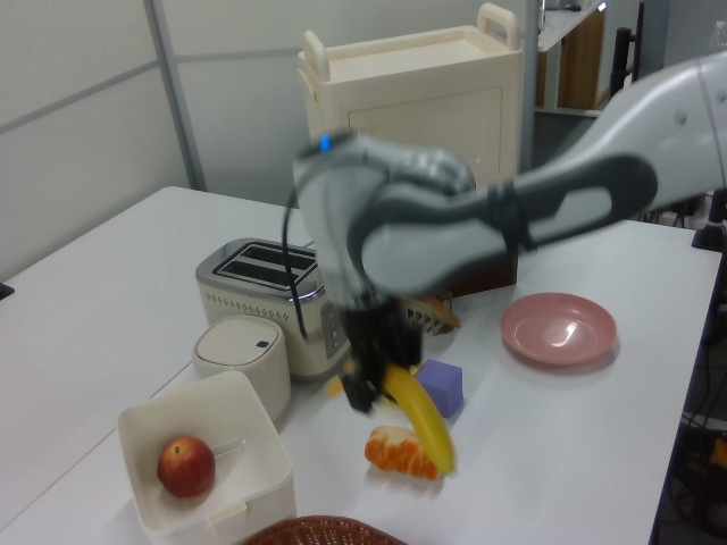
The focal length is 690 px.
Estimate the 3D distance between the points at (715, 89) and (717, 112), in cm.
1.9
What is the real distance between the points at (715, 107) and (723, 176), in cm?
5.9
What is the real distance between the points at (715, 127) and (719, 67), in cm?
4.9
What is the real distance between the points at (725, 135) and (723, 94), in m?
0.031
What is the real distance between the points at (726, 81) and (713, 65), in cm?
2.1
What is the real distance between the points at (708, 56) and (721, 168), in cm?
9.3
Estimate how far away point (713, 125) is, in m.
0.531
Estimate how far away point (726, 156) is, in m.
0.538
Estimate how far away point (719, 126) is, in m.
0.530
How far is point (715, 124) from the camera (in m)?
0.531
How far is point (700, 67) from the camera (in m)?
0.547
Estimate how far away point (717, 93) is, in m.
0.530
